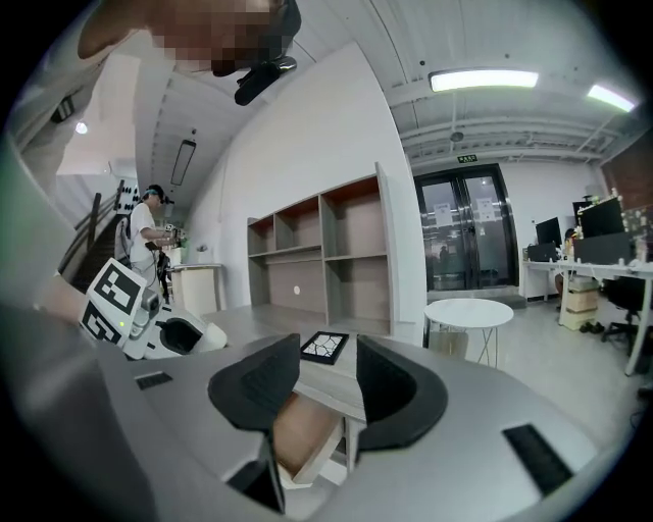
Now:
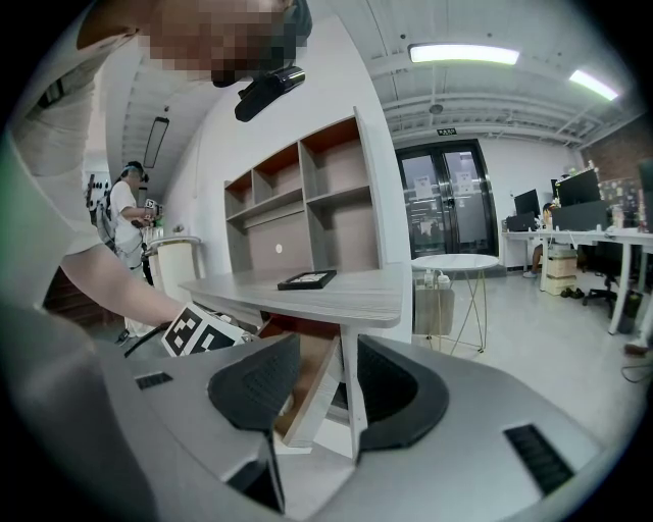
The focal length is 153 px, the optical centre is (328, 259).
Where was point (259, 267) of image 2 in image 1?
[277, 303]
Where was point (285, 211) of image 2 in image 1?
[304, 257]
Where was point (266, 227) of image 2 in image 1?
[286, 267]
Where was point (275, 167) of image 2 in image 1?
[297, 212]
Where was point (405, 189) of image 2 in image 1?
[424, 214]
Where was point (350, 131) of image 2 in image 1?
[370, 185]
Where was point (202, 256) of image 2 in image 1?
[223, 279]
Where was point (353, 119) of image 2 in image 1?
[374, 178]
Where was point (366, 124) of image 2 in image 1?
[387, 177]
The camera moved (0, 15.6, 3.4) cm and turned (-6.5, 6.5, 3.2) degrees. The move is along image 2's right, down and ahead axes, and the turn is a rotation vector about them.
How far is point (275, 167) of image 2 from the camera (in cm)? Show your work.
Match in image 1: (297, 212)
Lens distortion: too large to triangulate
Depth ≈ 73.0 cm
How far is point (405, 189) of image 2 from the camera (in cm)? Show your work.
Match in image 1: (424, 214)
Lens distortion: too large to triangulate
Depth ≈ 286.1 cm
